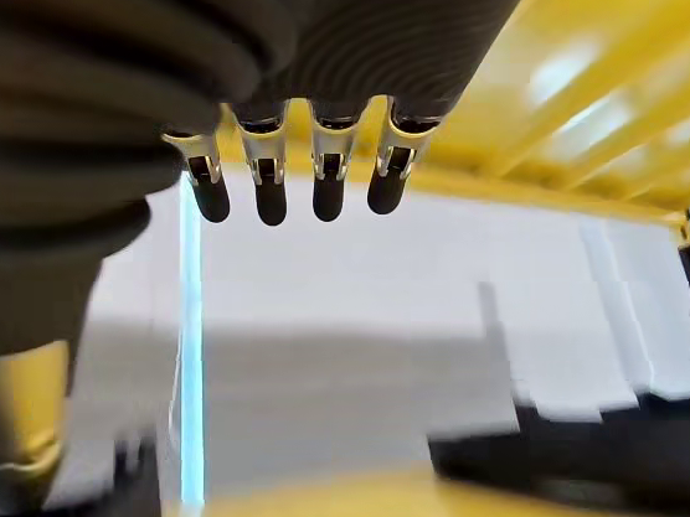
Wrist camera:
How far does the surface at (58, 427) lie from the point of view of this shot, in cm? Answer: 8.4 centimetres
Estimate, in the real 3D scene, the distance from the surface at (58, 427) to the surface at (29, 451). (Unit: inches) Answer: 0.3 inches
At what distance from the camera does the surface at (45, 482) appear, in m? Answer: 0.087 metres
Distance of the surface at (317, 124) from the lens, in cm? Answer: 12.1 centimetres
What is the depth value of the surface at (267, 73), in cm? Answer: 6.4 centimetres
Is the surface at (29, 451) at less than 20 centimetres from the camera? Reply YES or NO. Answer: YES
